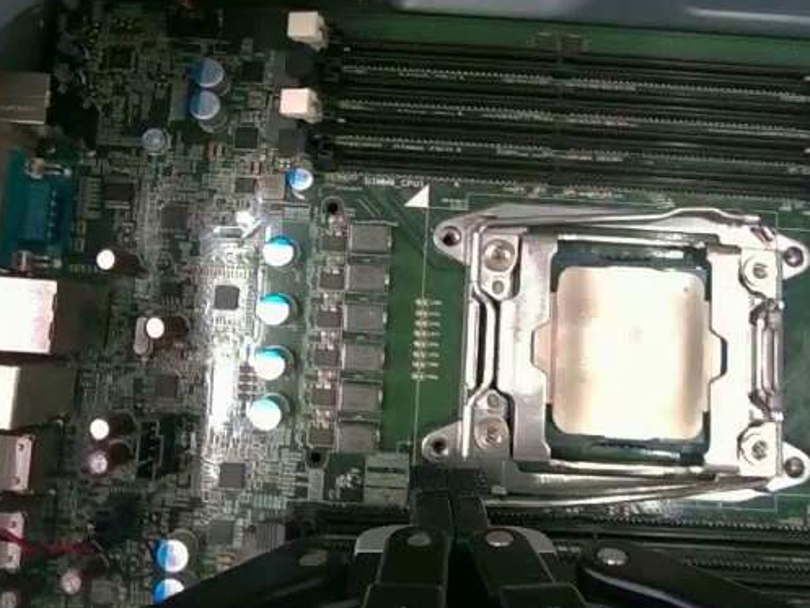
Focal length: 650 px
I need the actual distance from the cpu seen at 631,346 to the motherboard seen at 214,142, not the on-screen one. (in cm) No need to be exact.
Approximately 13 cm.
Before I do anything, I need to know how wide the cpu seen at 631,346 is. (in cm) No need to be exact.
Approximately 5 cm.
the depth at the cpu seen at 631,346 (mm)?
Approximately 167 mm.
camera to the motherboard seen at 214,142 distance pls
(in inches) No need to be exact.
Approximately 7 in.
